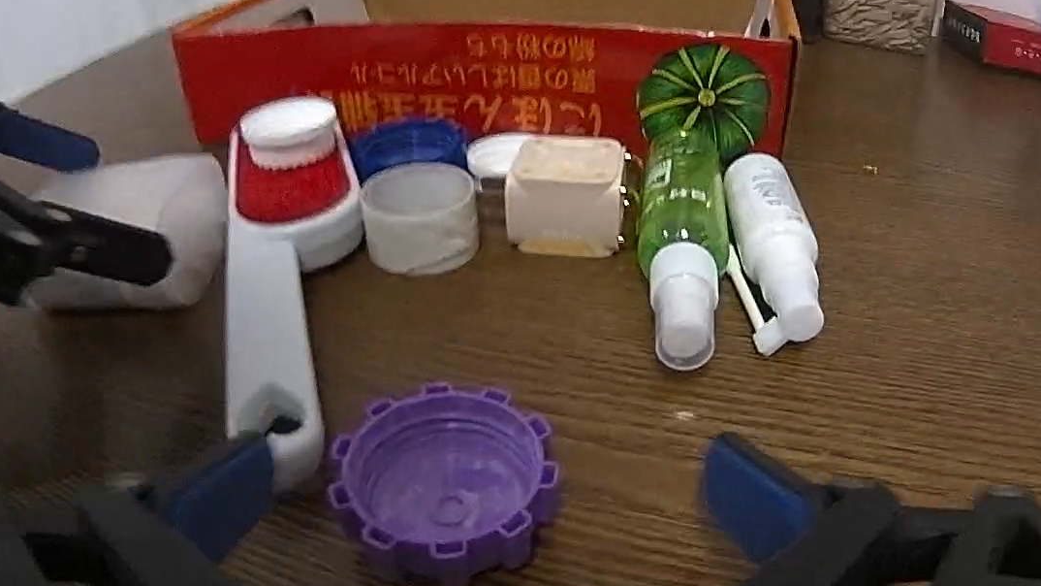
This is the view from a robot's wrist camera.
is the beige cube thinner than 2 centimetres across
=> No
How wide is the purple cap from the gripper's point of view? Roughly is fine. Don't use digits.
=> Five centimetres
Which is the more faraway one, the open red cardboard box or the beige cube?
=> The open red cardboard box
